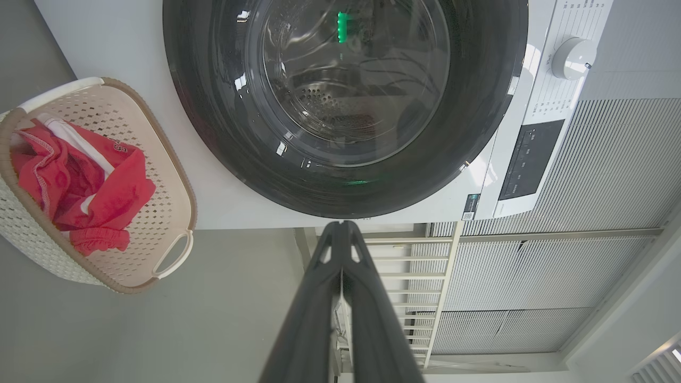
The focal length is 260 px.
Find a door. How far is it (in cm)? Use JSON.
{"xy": [213, 133], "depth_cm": 40.4}
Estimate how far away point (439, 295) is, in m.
2.11
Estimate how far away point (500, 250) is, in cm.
188.6
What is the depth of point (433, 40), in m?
0.37
